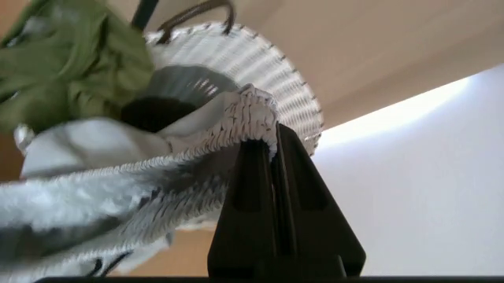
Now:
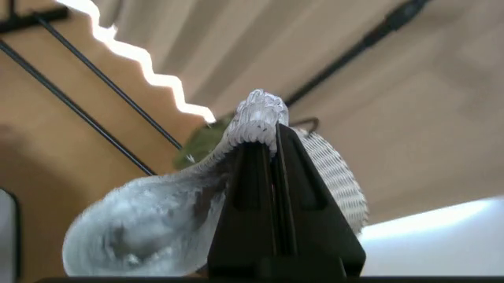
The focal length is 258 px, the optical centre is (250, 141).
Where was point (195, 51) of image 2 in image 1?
out of view
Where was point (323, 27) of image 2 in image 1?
out of view
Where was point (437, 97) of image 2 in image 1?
out of view
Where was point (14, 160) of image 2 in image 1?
out of view
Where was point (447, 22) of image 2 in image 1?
out of view
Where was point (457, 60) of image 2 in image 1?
out of view
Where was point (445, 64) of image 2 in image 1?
out of view
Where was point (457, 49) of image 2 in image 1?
out of view
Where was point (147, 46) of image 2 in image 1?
out of view
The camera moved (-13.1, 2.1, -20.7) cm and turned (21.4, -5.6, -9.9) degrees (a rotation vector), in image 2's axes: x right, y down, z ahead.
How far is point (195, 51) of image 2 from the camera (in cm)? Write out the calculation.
Match in image 1: out of view, so can't triangulate
Depth: about 91.7 cm
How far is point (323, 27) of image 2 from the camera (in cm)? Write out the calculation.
Match in image 1: out of view, so can't triangulate
Depth: about 74.6 cm
